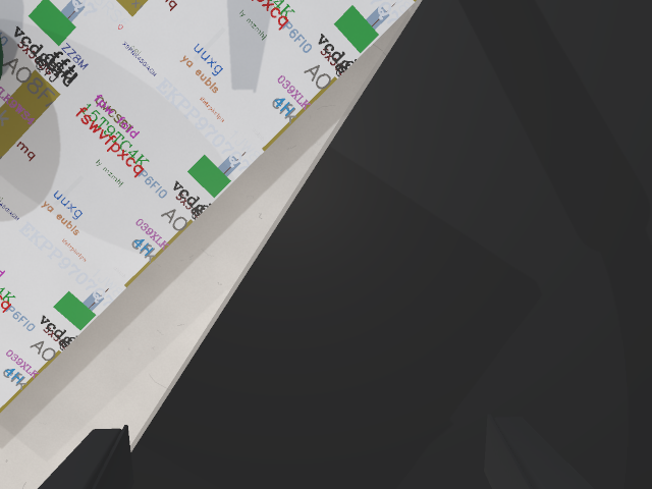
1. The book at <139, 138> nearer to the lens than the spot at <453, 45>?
Yes.
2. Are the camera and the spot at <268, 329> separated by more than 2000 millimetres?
No.
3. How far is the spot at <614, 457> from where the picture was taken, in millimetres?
1178
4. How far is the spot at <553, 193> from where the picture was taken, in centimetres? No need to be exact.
105
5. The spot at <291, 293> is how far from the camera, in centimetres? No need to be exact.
108
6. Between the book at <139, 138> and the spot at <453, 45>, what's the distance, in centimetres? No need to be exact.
86
